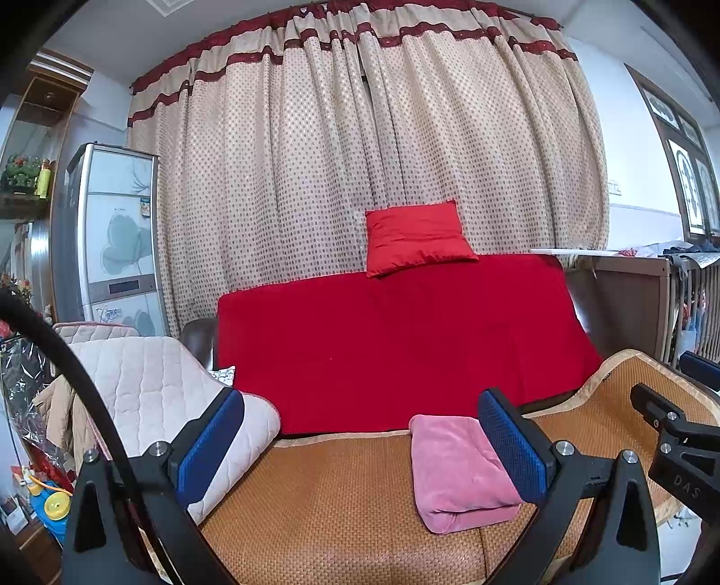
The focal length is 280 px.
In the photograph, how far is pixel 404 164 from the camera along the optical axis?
1.058 m

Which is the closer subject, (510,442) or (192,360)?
(510,442)

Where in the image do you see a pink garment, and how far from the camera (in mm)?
(455,473), 391 mm

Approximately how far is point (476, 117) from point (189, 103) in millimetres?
1425

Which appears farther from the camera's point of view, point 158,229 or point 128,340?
point 158,229

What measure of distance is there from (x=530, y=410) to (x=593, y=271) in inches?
27.91

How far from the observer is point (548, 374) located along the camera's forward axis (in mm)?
709

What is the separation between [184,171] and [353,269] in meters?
0.968

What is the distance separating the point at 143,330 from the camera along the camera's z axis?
0.955m

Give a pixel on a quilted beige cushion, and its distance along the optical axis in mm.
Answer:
(149, 396), 579 mm

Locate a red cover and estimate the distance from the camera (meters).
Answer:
(396, 342), 0.848 meters

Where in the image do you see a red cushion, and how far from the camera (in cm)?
(416, 236), 96.6 cm

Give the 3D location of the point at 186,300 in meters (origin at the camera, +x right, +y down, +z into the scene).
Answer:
(-0.824, -0.044, 1.133)

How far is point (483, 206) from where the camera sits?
1.046m

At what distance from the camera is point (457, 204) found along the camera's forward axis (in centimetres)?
106.3

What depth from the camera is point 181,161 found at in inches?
39.70

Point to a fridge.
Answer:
(113, 234)

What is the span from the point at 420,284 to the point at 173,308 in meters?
1.125

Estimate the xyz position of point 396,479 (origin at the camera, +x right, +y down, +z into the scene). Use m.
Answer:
(0.077, 0.358, 0.504)

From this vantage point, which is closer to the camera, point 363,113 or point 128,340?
point 128,340

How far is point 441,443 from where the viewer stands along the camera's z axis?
0.485 metres

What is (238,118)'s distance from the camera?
3.190 ft
